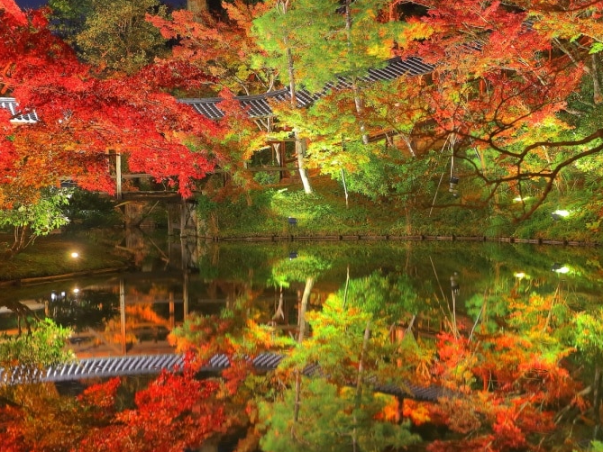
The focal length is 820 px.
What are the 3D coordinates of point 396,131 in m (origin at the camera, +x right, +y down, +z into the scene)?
(2.86, -2.84, 24.77)

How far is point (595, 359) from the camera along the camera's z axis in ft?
26.3

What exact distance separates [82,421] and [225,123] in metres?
18.7

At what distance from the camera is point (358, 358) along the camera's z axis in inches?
333

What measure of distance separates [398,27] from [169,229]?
11.7 m

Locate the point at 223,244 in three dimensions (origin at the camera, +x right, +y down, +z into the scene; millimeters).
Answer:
(-2446, 588, 25930)

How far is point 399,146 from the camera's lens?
2924cm

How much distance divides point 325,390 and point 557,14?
41.2 ft

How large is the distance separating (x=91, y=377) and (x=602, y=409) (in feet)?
15.6

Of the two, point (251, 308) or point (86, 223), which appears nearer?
point (251, 308)

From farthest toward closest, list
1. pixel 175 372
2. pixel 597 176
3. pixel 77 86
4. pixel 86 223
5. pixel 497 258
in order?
pixel 86 223
pixel 597 176
pixel 497 258
pixel 77 86
pixel 175 372

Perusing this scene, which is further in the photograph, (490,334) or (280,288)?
(280,288)

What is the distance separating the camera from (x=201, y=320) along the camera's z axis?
37.3ft

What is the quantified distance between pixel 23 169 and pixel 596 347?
32.3 feet

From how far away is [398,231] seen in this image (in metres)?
25.2

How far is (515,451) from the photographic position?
5549 mm

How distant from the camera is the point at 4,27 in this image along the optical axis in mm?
13227

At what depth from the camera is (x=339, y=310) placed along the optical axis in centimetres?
1162

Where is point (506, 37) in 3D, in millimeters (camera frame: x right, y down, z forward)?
(5104, -4704, 20458)

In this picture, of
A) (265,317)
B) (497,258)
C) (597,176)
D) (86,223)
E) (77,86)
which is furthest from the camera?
(86,223)

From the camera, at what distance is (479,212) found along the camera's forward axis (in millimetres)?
25114

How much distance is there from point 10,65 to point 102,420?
839cm
